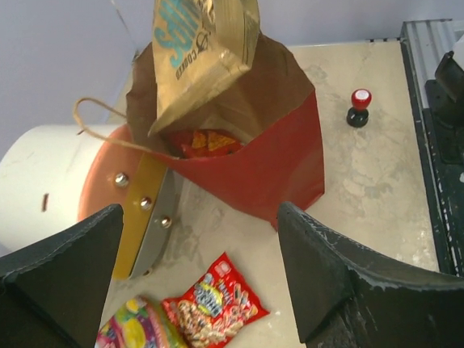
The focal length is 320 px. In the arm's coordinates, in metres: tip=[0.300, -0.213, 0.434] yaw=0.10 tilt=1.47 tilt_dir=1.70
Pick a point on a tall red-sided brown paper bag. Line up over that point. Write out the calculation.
Tall red-sided brown paper bag: pixel (273, 166)
Where the gripper would land: (279, 329)
Offset right in the picture ≈ 0.031 m
Offset up in the picture ≈ 0.155 m
Picture right, in the arm's axes = (cos(yaw), sin(yaw)) = (cos(0.10), sin(0.10)) = (0.995, 0.100)
Picture up, in the arm's axes = (-sin(yaw), cos(yaw)) = (-0.100, 0.995)
Move = offset right × picture right + offset up × picture up = 0.031 × (0.995, 0.100) + 0.155 × (-0.100, 0.995) = (0.015, 0.157) m
Goal = tip + move = (0.300, -0.213) + (0.015, 0.157) = (0.315, -0.056) m
Distance to move = √(0.015² + 0.157²) = 0.158 m
Lined up already (within 0.02 m)? 0.158 ≥ 0.02, so no
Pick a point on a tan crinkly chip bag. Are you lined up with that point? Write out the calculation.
Tan crinkly chip bag: pixel (200, 37)
Where the gripper would land: (279, 329)
Offset right in the picture ≈ -0.013 m
Offset up in the picture ≈ 0.191 m
Picture right, in the arm's axes = (cos(yaw), sin(yaw)) = (cos(0.10), sin(0.10)) = (0.995, 0.100)
Picture up, in the arm's axes = (-sin(yaw), cos(yaw)) = (-0.100, 0.995)
Move = offset right × picture right + offset up × picture up = -0.013 × (0.995, 0.100) + 0.191 × (-0.100, 0.995) = (-0.032, 0.189) m
Goal = tip + move = (0.300, -0.213) + (-0.032, 0.189) = (0.268, -0.024) m
Distance to move = √((-0.032)² + 0.189²) = 0.192 m
Lined up (within 0.02 m)? 0.192 ≥ 0.02, so no
